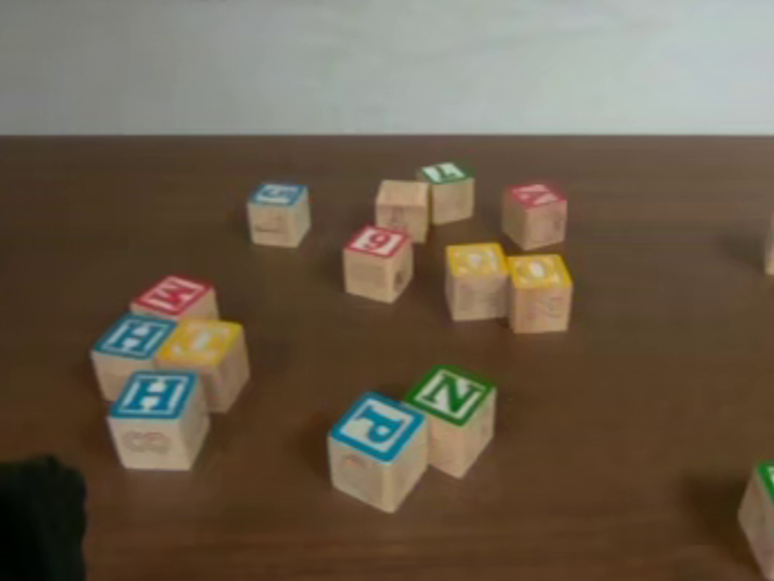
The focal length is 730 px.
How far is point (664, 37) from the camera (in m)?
0.586
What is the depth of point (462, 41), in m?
0.585
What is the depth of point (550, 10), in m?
0.574
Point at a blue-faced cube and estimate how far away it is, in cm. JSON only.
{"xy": [158, 419], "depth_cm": 29.4}
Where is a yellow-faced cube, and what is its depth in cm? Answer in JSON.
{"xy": [478, 278], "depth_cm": 38.9}
